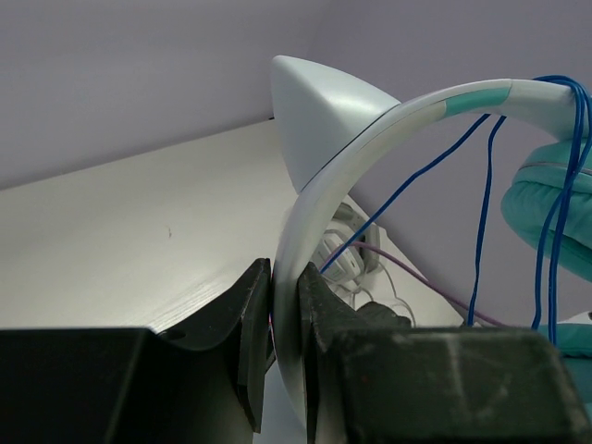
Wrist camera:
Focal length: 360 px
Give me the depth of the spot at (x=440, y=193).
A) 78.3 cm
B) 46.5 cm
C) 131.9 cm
A
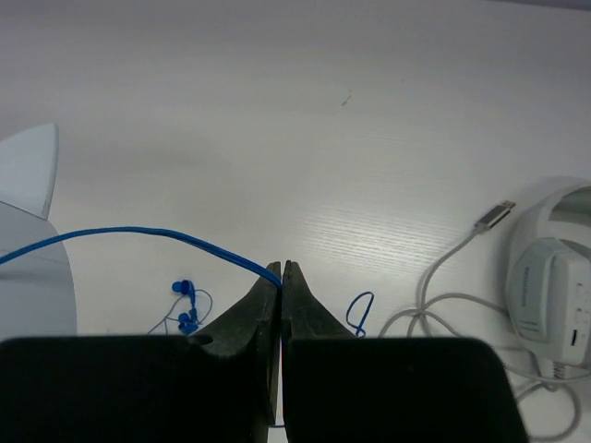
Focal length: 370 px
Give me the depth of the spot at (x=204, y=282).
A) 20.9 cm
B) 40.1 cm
B
